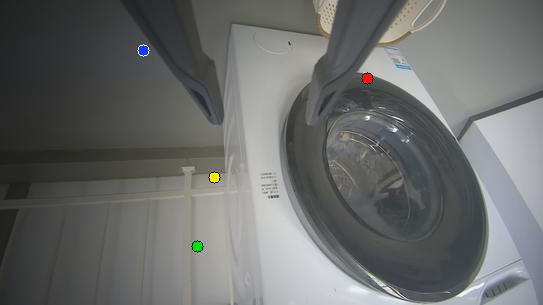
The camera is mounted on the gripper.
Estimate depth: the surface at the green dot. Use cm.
~100 centimetres
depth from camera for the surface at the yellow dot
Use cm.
~117 centimetres
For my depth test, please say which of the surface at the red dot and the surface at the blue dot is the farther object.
The surface at the blue dot
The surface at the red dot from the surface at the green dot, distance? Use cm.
~101 centimetres
